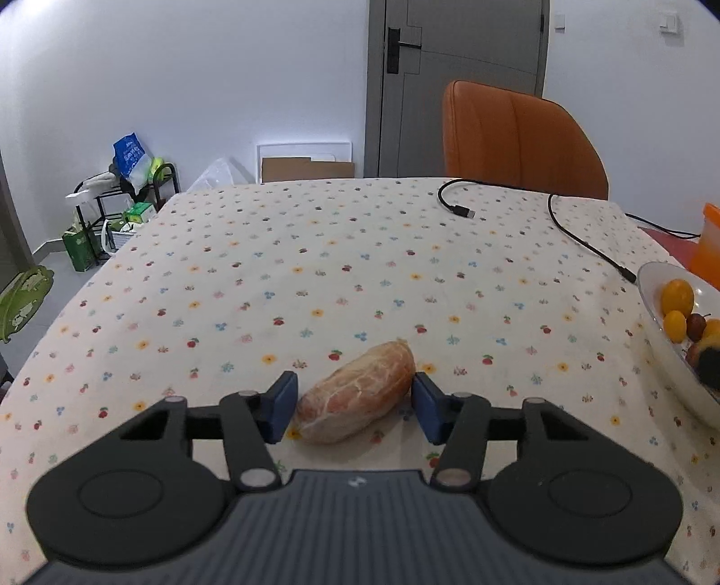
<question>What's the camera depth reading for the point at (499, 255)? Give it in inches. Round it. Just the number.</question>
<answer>11</answer>
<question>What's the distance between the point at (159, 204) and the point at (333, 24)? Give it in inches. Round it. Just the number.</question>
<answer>48</answer>
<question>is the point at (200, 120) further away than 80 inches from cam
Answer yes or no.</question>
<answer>No.</answer>
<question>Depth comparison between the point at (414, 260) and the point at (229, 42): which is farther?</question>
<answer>point at (229, 42)</answer>
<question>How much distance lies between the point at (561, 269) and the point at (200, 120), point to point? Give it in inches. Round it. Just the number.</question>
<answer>66</answer>
